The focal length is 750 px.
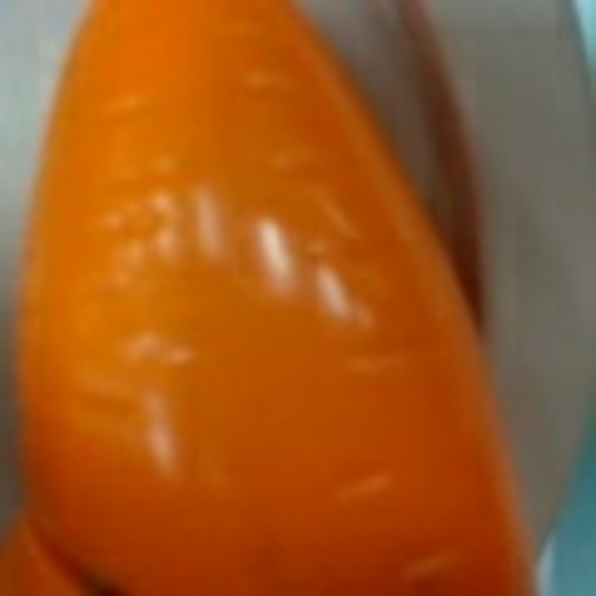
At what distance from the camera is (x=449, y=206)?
0.211 ft

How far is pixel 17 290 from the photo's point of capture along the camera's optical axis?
0.07 metres

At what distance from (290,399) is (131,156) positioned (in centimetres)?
1.7

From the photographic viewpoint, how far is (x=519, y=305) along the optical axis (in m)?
0.06

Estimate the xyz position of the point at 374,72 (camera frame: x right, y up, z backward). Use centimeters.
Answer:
(0.5, 2.1, -6.5)

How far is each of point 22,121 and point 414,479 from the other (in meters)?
0.05

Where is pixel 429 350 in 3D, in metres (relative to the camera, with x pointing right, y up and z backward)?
(0.006, -0.002, -0.044)

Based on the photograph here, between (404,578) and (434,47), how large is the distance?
0.131ft

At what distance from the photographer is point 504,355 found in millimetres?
62

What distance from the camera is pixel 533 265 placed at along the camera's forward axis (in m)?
0.06

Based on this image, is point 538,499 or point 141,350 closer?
point 141,350

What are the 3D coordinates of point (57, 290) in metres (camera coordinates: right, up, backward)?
(-0.015, 0.002, -0.044)

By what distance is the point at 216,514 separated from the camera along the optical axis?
1.58 inches

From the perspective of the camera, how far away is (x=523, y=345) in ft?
0.20

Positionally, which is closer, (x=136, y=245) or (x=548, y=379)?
(x=136, y=245)

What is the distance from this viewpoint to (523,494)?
0.215 feet

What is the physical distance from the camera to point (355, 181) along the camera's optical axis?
0.05m

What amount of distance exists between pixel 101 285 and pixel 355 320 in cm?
1.4

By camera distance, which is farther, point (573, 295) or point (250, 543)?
point (573, 295)
